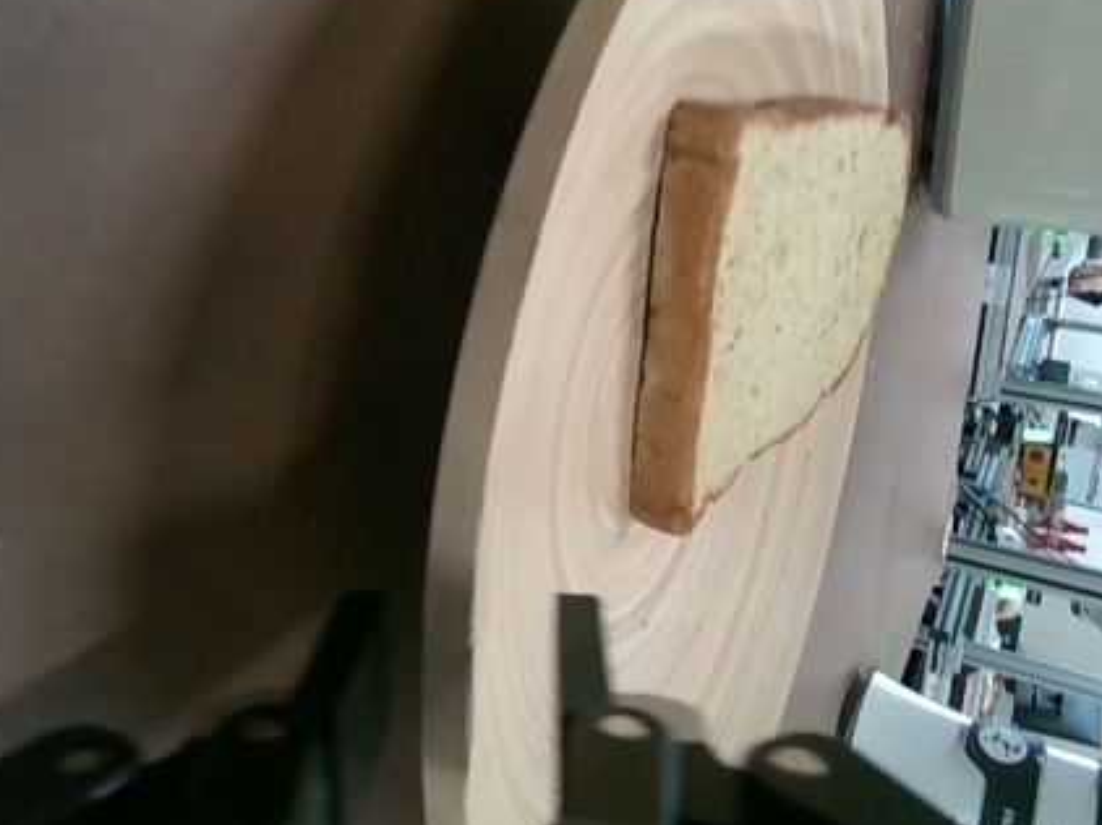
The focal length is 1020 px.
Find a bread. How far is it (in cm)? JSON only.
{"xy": [758, 301], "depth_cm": 28.5}
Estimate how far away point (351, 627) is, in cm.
14.8
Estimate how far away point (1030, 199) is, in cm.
70.9
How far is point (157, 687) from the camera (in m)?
0.158
